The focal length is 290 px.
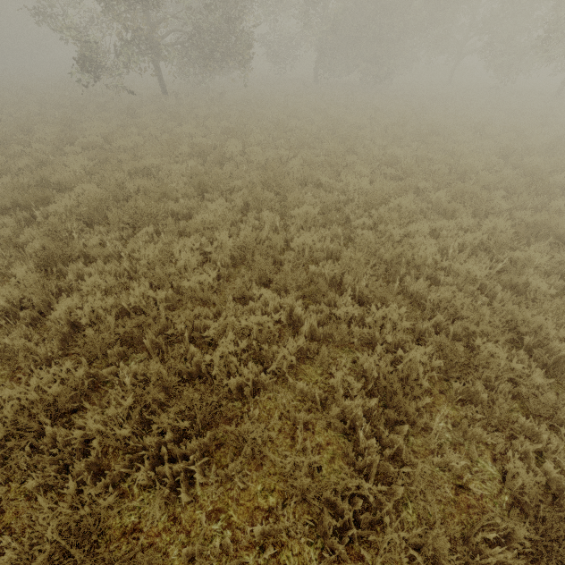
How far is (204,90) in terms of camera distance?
75.3ft

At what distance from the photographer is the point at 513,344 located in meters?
4.18

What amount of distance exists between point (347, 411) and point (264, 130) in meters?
12.2

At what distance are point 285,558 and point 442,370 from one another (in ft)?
8.78

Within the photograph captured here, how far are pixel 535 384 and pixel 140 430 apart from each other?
4.62 metres

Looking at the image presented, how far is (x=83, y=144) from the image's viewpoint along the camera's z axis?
34.5 ft

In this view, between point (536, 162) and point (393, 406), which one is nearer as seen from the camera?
point (393, 406)

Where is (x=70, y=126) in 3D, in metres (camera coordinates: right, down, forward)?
(-9.74, -7.15, 13.21)

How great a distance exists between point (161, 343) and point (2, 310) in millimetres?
2666

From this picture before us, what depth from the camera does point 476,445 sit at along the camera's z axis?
10.3 feet

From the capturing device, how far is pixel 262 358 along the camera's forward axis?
401 cm

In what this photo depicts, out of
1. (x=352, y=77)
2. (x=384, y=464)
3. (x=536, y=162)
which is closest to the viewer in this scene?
(x=384, y=464)

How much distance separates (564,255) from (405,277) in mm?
2996

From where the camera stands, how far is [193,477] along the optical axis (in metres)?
2.90

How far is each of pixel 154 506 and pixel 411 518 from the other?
2.34m

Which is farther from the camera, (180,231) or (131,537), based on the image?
(180,231)

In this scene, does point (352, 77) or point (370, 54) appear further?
point (352, 77)

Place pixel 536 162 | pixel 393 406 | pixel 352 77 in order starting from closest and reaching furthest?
pixel 393 406 → pixel 536 162 → pixel 352 77

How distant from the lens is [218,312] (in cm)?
458

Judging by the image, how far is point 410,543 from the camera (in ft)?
7.80

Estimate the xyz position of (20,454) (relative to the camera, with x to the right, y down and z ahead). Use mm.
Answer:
(-2671, 1753, 2922)
